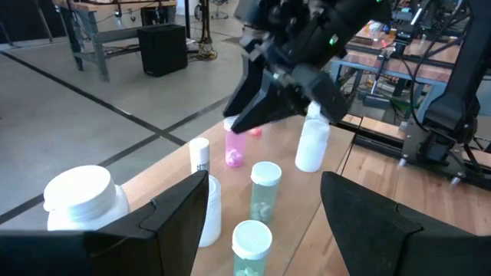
between the wide white labelled jar at (86, 202) and the white cap at (251, 236), the one farther from the fingertips is the wide white labelled jar.
The wide white labelled jar at (86, 202), compared to the small pink bottle at (234, 146), appears on the left side in the image.
To place the plain white cylinder at (312, 142) at the small pink bottle at (234, 146), the robot would have to move it horizontally to the left in the image.
the depth move for the white cap at (251, 236) to reach the small pink bottle at (234, 146), relative to the camera, is farther
